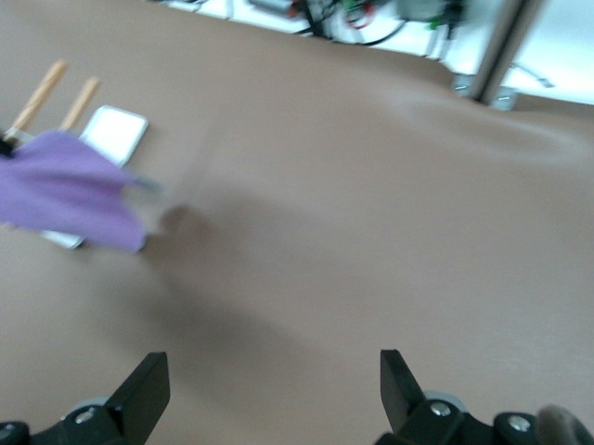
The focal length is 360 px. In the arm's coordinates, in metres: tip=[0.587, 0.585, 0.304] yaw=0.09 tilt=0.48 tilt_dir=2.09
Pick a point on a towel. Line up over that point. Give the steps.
Towel: at (70, 190)
Where the gripper would land: (342, 345)
Error right in the image ≈ -0.263 m
Error up in the image ≈ 0.161 m
Image right, in the arm's axes = (cos(yaw), sin(yaw)) = (cos(0.09), sin(0.09)) = (0.996, 0.090)
Image up, in the arm's axes = (-sin(yaw), cos(yaw)) = (-0.090, 0.996)
Move = error right × image right + error up × image up = -0.263 × (0.996, 0.090) + 0.161 × (-0.090, 0.996) = (-0.276, 0.137) m
New position = tip + move = (0.587, 0.585) + (-0.276, 0.137) = (0.311, 0.722) m
Distance to move = √((-0.276)² + 0.137²) = 0.308 m
Lined up already (within 0.02 m)? 0.308 ≥ 0.02, so no
